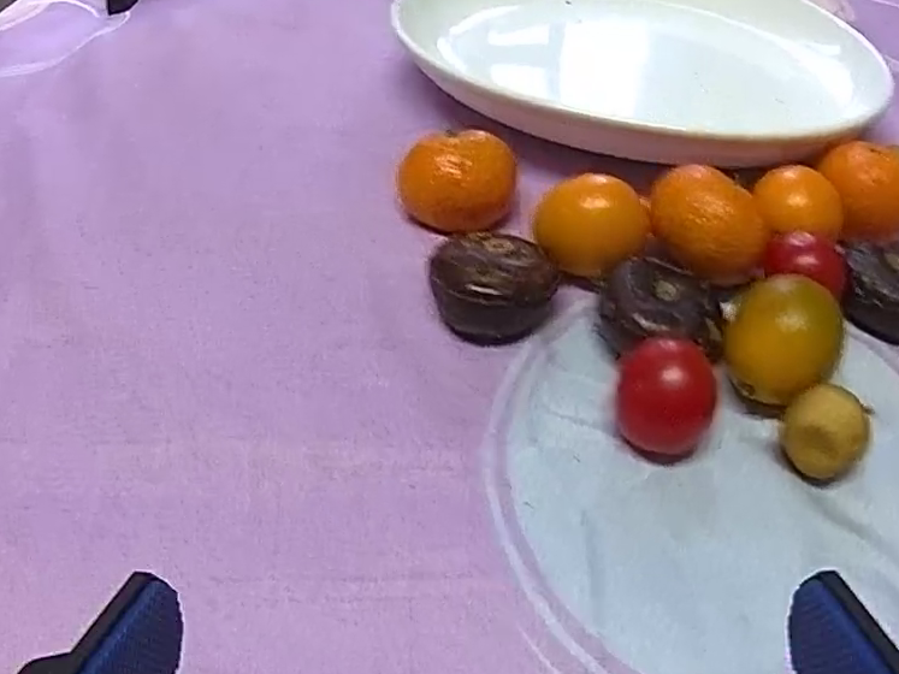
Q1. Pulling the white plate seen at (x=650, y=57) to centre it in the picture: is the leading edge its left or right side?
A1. left

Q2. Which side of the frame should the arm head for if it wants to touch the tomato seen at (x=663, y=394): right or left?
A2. right

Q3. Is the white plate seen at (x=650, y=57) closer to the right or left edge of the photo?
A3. right

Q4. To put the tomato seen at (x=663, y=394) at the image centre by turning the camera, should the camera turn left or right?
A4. right

